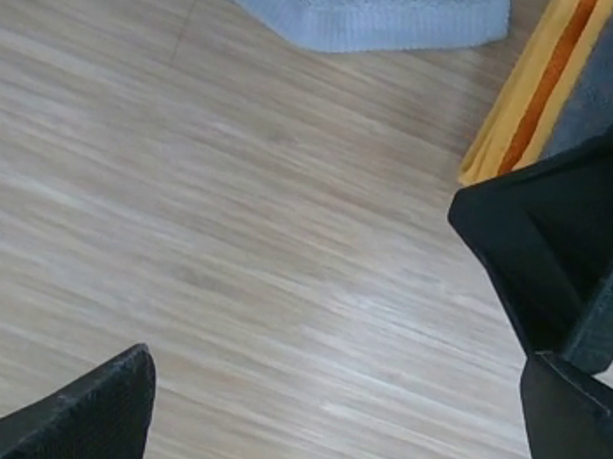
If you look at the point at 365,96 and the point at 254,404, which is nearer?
the point at 365,96

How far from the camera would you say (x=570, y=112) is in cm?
25.3

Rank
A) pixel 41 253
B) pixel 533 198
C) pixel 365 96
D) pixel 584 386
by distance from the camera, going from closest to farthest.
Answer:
pixel 584 386
pixel 533 198
pixel 365 96
pixel 41 253

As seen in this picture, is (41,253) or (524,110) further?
(41,253)

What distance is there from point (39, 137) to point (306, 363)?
144mm

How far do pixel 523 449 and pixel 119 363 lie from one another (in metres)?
0.226

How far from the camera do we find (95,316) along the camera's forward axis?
301mm

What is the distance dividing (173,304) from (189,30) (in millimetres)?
112

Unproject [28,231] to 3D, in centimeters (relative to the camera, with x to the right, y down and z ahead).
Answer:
(-11.5, 0.1, 29.6)

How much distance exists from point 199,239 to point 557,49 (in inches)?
6.28

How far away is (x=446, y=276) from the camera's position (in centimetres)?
28.6

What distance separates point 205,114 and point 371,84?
67mm

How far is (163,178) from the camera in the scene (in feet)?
0.943

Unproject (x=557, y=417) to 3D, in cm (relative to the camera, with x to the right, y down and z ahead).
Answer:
(4.6, 3.4, 11.9)

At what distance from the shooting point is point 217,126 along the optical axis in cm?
28.2

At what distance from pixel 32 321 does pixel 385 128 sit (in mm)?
172

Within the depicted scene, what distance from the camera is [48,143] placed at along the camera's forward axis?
0.288m

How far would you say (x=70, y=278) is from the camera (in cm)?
29.8

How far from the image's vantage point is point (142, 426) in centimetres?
14.0

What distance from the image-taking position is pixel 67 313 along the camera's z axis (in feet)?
0.989

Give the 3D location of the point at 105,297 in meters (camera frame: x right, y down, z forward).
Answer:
(-0.085, 0.030, 0.299)

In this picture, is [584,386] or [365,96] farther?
[365,96]

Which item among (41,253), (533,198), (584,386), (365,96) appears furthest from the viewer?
(41,253)
